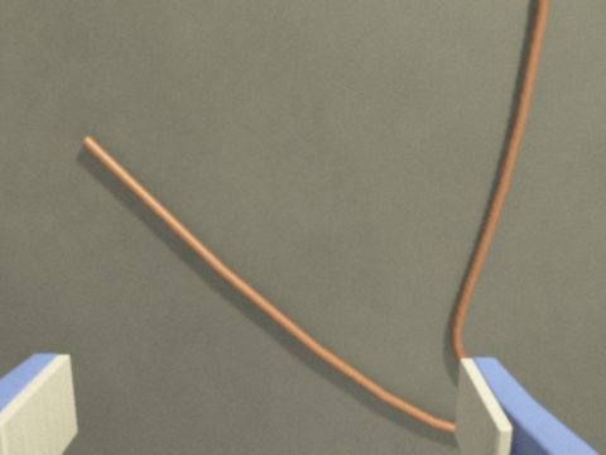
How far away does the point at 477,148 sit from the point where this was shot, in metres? 0.189
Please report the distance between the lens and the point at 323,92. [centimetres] 18.6
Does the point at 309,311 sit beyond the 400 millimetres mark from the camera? no
